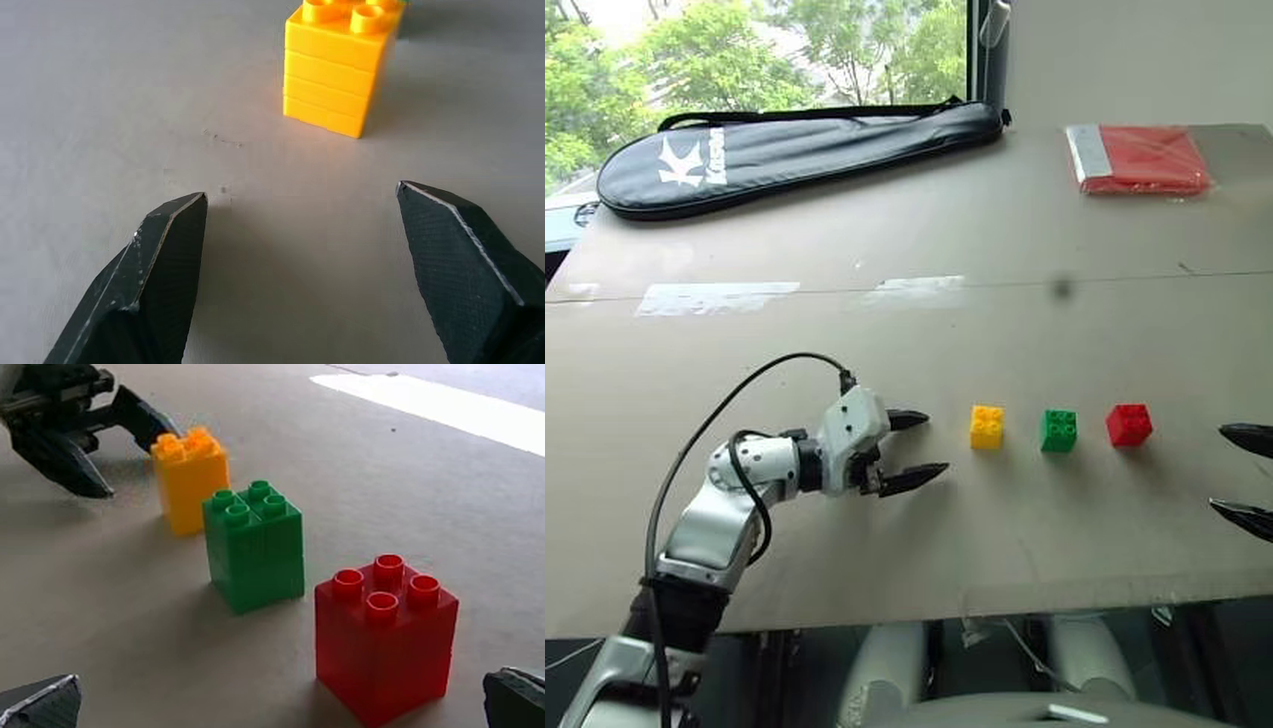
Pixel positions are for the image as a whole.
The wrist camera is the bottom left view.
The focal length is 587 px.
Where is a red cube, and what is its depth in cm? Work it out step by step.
Location: (385, 643)
Endpoints: (315, 641), (453, 641)
Span in pixels = 453 - 315 = 138 px
True span ≈ 4.2 cm
Distance = focal length * true span / span in pixels = 587 * 4.2 / 138 = 17.9 cm
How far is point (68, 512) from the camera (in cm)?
32.6
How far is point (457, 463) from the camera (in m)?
0.314
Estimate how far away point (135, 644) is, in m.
0.229
